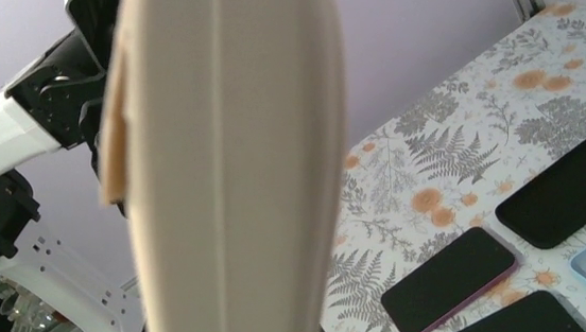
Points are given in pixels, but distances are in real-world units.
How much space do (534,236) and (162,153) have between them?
0.544 metres

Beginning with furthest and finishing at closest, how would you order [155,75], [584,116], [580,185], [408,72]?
[408,72], [584,116], [580,185], [155,75]

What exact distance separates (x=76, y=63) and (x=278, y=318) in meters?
0.237

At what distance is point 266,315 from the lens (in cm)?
6.7

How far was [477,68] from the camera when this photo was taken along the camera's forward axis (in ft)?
2.565

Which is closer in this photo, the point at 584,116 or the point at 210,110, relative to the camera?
the point at 210,110

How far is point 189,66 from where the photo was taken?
0.205 feet

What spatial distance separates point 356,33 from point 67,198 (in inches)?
23.43

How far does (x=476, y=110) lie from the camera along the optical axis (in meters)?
0.712

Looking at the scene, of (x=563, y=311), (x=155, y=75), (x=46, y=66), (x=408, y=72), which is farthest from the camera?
(x=408, y=72)

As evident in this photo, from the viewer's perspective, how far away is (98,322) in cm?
49.8

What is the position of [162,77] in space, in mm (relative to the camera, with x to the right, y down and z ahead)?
(-18, -12, 62)

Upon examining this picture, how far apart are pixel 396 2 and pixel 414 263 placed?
0.437 meters

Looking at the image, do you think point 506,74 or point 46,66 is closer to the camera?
point 46,66

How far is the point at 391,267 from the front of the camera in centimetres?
60.5

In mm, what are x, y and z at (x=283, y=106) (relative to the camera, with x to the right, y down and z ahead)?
(-2, -9, 67)

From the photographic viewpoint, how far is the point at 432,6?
79.7 centimetres

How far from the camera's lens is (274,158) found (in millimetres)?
66

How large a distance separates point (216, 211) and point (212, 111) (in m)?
0.014

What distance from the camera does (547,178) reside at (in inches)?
22.09

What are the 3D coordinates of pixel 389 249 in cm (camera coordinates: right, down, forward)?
(12.3, 10.9, 62.6)

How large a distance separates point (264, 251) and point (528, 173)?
59.8 centimetres

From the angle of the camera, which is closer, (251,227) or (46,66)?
(251,227)
